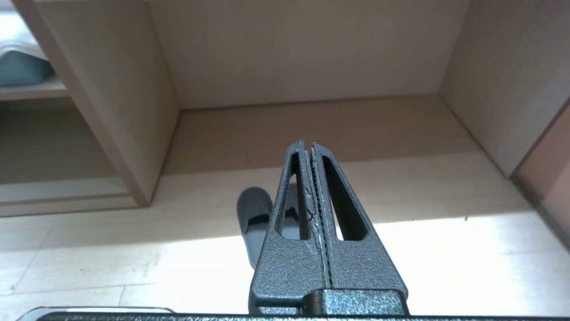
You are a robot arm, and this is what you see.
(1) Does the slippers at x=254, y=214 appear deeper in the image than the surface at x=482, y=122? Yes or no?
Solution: No.
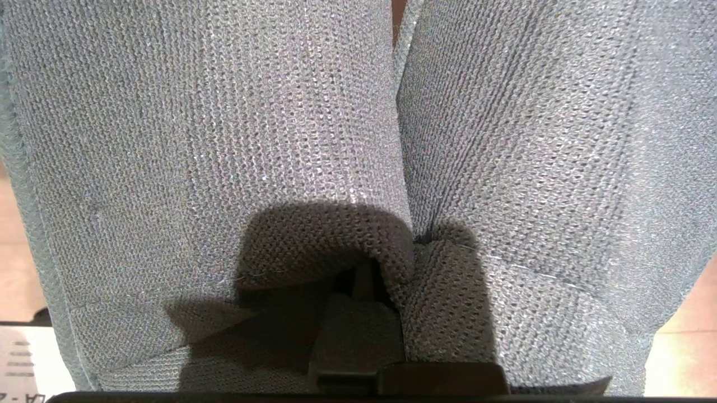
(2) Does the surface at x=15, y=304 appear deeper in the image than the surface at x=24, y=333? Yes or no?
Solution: Yes.
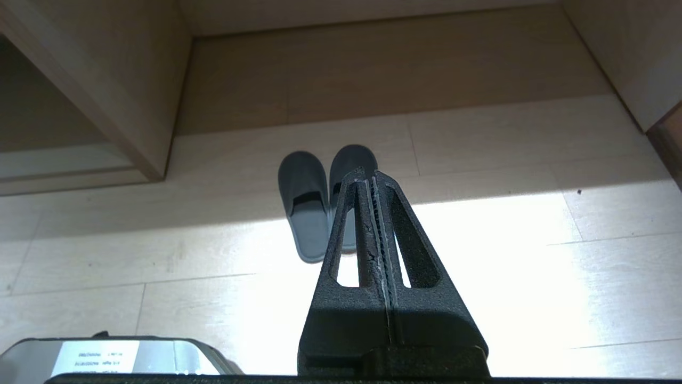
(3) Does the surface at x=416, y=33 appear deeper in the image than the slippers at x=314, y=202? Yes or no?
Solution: Yes.
